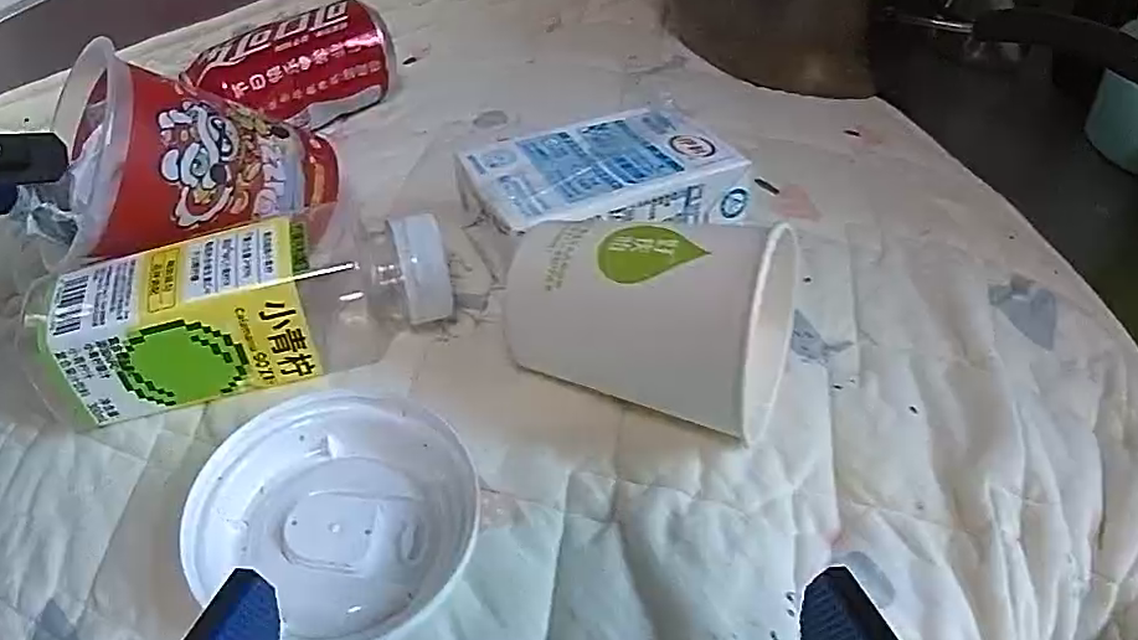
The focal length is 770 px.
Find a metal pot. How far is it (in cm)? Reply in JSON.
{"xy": [786, 4], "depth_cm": 38.0}
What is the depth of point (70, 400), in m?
0.250
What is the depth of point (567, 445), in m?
0.259
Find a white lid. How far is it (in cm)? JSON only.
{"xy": [333, 519], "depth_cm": 24.1}
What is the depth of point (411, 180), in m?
0.371
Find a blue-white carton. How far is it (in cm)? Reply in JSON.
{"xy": [600, 171], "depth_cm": 29.5}
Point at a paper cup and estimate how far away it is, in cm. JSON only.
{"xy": [649, 308], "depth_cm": 22.0}
